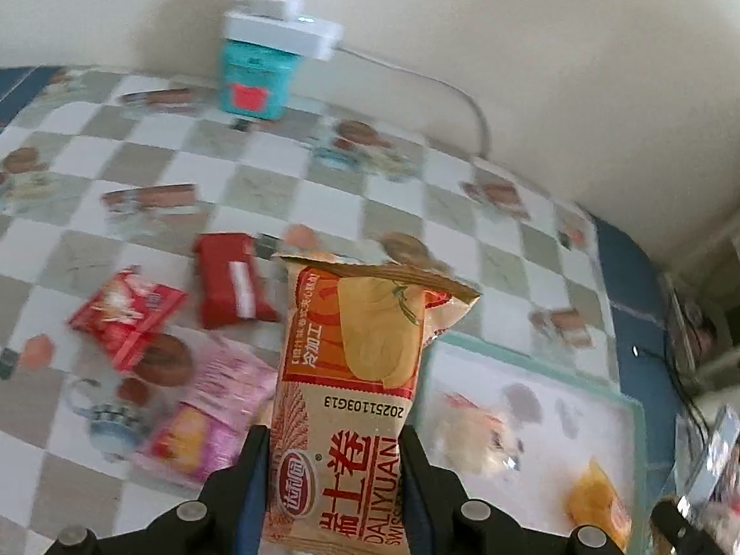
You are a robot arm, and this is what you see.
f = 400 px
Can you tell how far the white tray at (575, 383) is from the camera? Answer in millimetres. 344 millimetres.
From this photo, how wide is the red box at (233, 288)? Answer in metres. 0.048 metres.
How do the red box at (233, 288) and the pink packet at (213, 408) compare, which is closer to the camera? The pink packet.
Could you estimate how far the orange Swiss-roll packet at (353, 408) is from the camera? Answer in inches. 4.0 inches.
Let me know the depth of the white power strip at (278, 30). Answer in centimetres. 31.2 centimetres.
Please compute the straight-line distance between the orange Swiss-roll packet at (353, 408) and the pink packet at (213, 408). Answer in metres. 0.162 metres.
